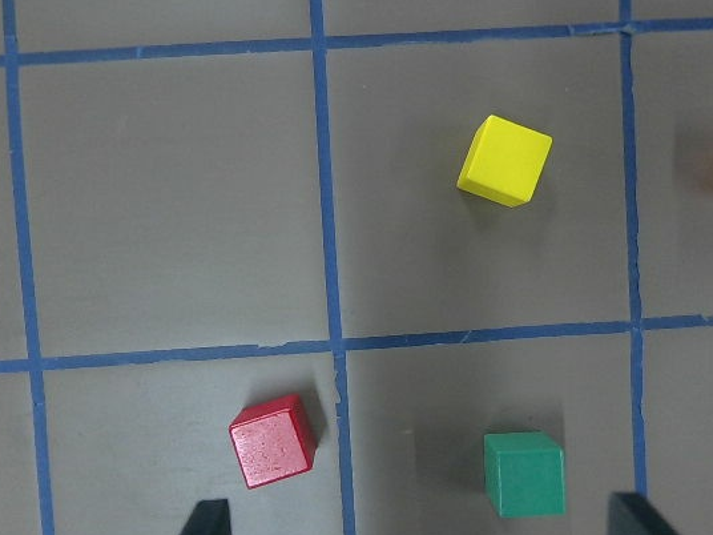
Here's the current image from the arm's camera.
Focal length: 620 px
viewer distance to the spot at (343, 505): 49.3 centimetres
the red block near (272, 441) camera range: 43.9 centimetres
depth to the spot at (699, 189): 49.4 centimetres
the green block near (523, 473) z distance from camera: 44.3 centimetres
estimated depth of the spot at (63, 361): 48.9 centimetres
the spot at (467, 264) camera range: 49.3 centimetres
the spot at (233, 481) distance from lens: 49.2 centimetres
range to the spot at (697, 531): 49.6 centimetres
